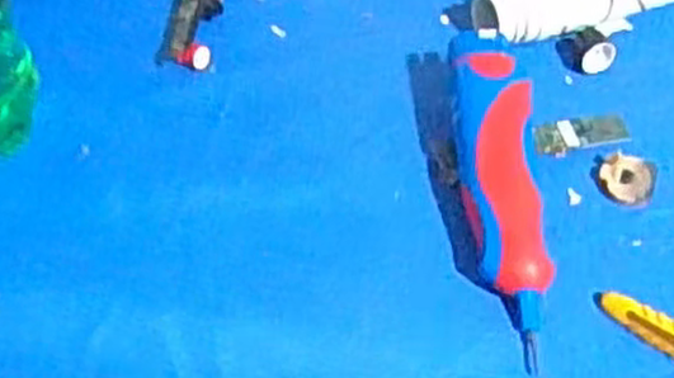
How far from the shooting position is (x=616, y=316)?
15.64 inches

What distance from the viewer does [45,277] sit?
1.316ft

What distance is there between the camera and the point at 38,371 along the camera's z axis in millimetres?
375

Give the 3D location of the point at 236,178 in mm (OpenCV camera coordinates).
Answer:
(-45, -5, 445)

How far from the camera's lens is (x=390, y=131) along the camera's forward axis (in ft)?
1.526

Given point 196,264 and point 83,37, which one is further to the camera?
point 83,37

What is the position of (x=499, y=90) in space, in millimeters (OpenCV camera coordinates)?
(72, -43, 434)

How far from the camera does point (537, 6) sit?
48.8 centimetres

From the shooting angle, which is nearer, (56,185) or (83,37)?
(56,185)

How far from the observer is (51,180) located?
17.14 inches

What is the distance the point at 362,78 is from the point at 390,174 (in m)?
0.064

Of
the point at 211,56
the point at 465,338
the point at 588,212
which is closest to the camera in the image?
the point at 465,338

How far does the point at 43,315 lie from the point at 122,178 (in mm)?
76

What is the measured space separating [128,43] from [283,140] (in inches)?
3.81

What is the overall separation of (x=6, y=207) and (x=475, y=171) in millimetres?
200

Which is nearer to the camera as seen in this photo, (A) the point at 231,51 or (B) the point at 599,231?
(B) the point at 599,231

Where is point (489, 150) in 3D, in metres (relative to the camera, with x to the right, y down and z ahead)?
(0.064, -0.016, 0.417)

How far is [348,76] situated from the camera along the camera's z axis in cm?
48.9

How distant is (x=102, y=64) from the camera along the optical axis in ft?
1.583

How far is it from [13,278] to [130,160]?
7.8 cm

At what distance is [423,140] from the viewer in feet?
1.507

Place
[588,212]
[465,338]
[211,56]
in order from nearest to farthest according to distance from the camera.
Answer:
[465,338] → [588,212] → [211,56]

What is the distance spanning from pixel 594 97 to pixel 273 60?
6.27 inches
